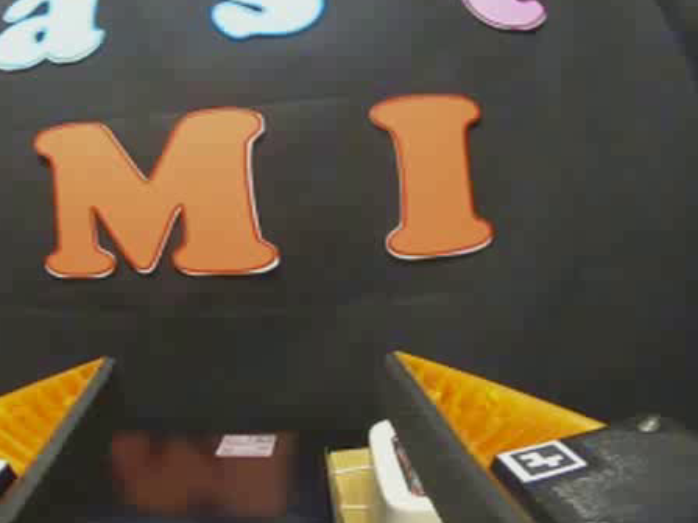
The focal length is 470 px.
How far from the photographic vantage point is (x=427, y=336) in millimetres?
774

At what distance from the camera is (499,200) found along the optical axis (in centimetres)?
75.6

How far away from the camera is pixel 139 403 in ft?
2.374

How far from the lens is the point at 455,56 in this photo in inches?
28.71

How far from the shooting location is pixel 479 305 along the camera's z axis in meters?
0.774

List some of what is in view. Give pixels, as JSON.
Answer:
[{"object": "white container", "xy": [405, 511]}]

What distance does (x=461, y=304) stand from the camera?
0.771 meters

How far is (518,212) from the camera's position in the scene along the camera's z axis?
761 millimetres

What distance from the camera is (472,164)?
74.5cm
